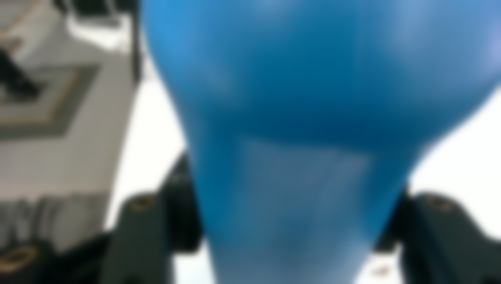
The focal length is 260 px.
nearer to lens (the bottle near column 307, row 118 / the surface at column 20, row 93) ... the bottle near column 307, row 118
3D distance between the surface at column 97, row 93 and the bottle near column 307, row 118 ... 162.0cm
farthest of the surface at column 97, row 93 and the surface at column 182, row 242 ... the surface at column 97, row 93
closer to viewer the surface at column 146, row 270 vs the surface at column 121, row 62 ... the surface at column 146, row 270
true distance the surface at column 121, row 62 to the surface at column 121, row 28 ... 25.4cm
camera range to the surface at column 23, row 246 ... 5.7cm
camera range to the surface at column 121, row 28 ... 165.6cm
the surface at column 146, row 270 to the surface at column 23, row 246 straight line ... 3.2cm
